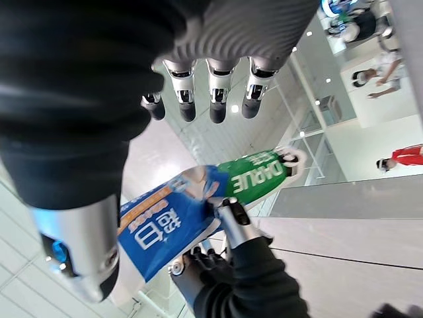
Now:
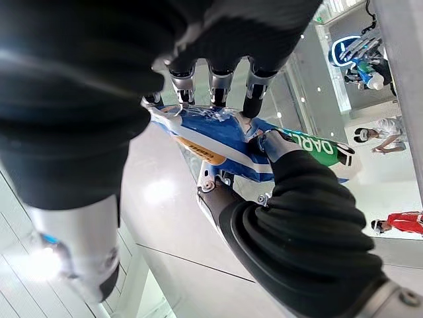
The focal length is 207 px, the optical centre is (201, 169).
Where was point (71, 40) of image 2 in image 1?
on the gripper
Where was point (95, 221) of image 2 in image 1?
on the gripper
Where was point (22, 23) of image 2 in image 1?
on the gripper
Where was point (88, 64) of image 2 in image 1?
on the gripper
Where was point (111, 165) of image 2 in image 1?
on the gripper
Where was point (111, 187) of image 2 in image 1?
on the gripper
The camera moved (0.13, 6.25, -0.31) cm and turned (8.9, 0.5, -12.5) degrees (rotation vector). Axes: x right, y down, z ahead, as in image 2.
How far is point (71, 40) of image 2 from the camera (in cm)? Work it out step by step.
Match in image 1: it moves with the camera, so can't triangulate
Estimated depth ~ 4.3 cm
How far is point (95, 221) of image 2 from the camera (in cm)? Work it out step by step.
Match in image 1: it moves with the camera, so can't triangulate
Estimated depth ~ 6.8 cm
